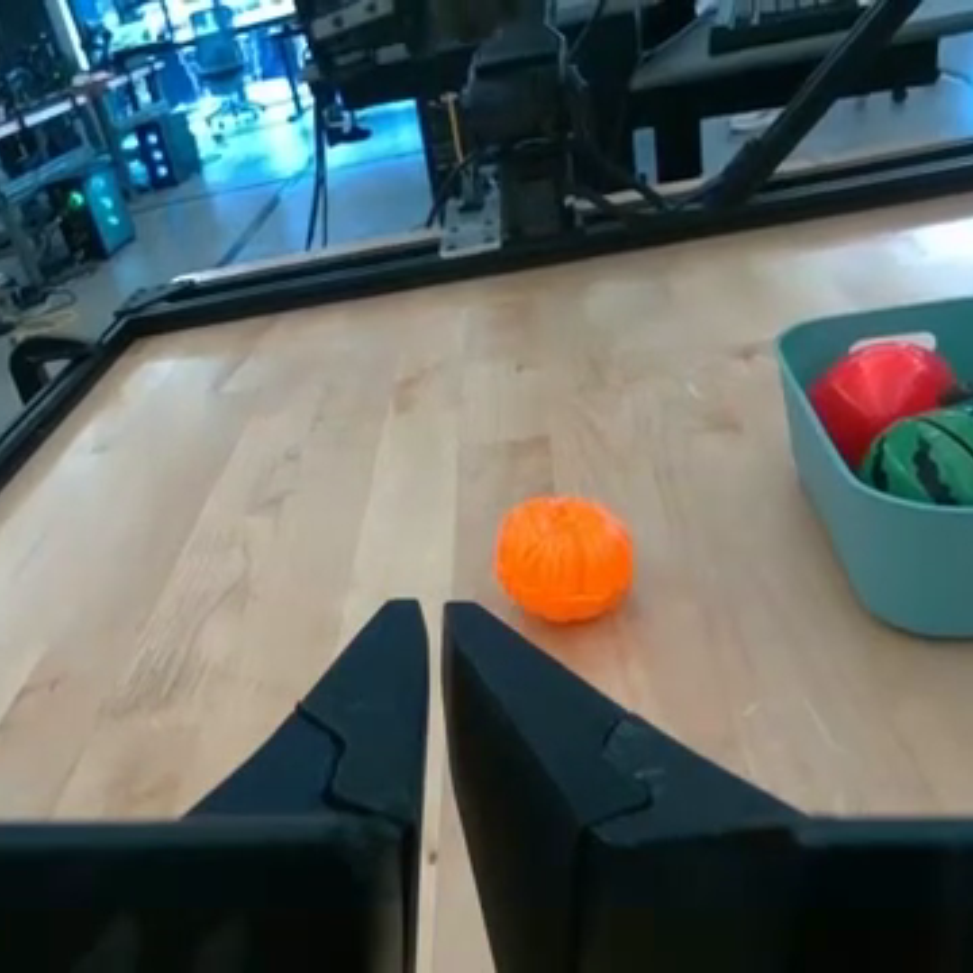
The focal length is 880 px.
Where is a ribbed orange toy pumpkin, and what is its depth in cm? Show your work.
Position in the image: (563, 550)
Edge pixels: (495, 559), (631, 559)
Apparent size = 631 - 495 = 136 px
Real size: about 5.0 cm
Distance from the camera = focal length * real size / apparent size = 880 * 5.0 / 136 = 32.4 cm
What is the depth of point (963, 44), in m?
0.889
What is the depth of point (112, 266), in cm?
414.7
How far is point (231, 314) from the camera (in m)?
0.770
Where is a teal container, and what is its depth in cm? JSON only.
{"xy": [931, 579], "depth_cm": 26.8}
